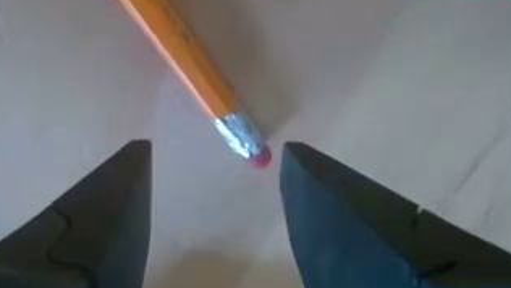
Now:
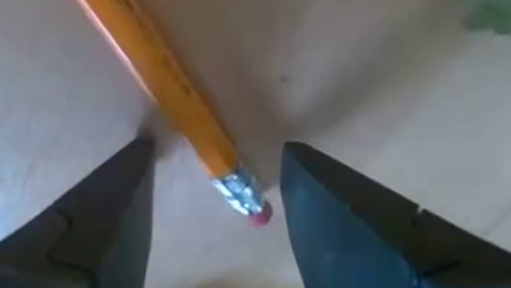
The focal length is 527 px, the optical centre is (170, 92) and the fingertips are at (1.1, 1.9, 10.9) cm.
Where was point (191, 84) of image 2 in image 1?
[189, 31]
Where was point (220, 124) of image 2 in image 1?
[215, 69]
